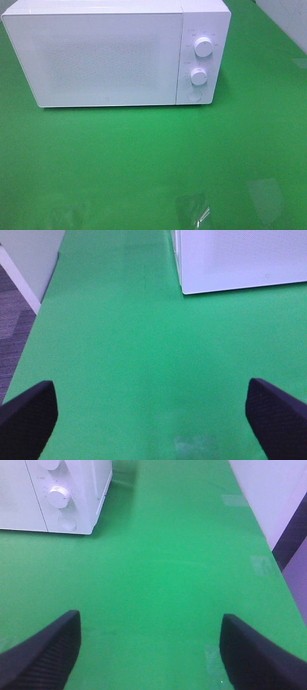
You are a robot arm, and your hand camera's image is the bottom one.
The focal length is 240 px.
> How far off is the point at (254, 626) from the white wall at pixel (277, 489), in m?
My estimate is 0.320 m.
> The point at (271, 659) closer than the white wall at pixel (277, 489)?
yes
> Along the viewing direction, how far away is the point at (128, 545), in m?
0.517 m from the camera.
> What's the depth of the point at (254, 626) in this frame, in m?
0.401 m, roughly.
> Looking at this photo, would you say the point at (31, 651) is nearer to the camera than the point at (38, 617)?
yes
